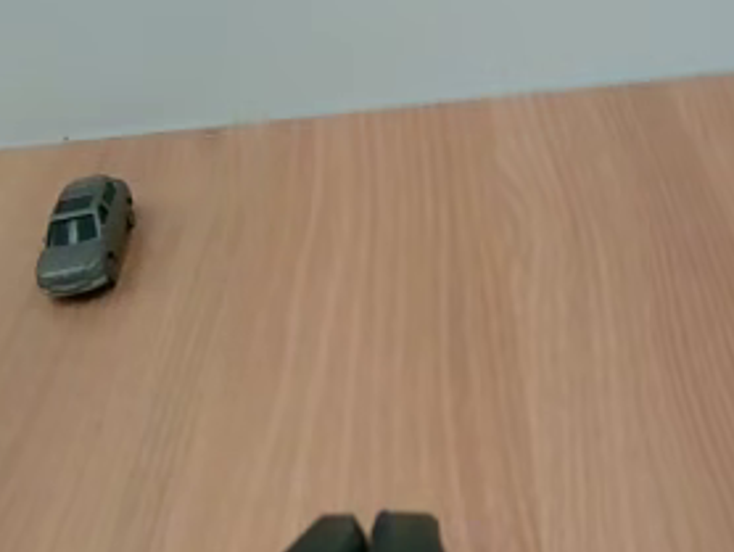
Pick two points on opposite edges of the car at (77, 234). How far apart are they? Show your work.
Actual span ≈ 2.9 cm
Opposite edges: (49, 226), (125, 249)
Apparent span = √((125 - 49)² + (249 - 226)²) = 79 px
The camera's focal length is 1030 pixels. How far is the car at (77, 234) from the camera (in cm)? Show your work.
Depth = focal length · actual span / apparent span = 1030 · 2.9 / 79 = 37.8 cm
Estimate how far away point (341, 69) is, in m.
0.475
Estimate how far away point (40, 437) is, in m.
0.321
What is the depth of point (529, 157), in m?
0.439
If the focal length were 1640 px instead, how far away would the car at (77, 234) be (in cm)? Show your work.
Depth = focal length · actual span / apparent span = 1640 · 2.9 / 79 = 60.2 cm
